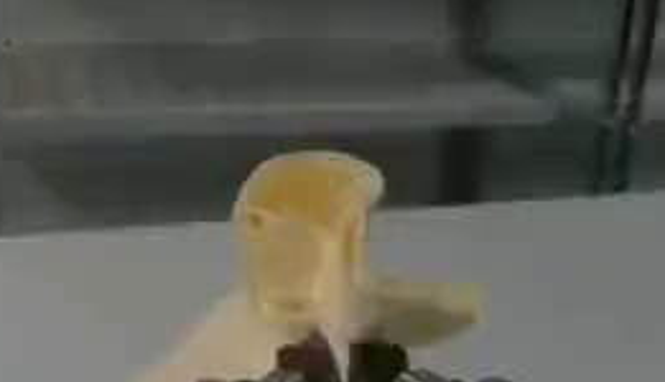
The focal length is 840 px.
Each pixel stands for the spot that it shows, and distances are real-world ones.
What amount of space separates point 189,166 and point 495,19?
663 millimetres

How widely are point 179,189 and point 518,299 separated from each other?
42.30 inches

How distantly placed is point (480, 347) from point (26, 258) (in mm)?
299

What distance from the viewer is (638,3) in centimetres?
124.1

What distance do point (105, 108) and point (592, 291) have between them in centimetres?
75.4

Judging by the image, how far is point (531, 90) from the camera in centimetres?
142.5

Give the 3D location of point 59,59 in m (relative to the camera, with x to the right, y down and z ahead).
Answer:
(-0.444, -0.213, 1.335)

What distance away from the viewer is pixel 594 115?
133.5cm

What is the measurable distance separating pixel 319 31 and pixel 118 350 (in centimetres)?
119.1

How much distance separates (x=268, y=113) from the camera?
1182 millimetres

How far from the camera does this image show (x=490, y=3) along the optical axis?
164.5 centimetres

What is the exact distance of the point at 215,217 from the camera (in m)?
1.59

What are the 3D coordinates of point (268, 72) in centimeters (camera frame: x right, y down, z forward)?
(-10.6, -19.4, 136.3)

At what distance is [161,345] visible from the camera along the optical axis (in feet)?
1.54

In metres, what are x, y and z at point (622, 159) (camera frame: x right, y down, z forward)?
(0.447, -0.051, 1.321)

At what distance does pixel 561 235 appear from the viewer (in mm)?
672

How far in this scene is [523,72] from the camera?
5.025ft
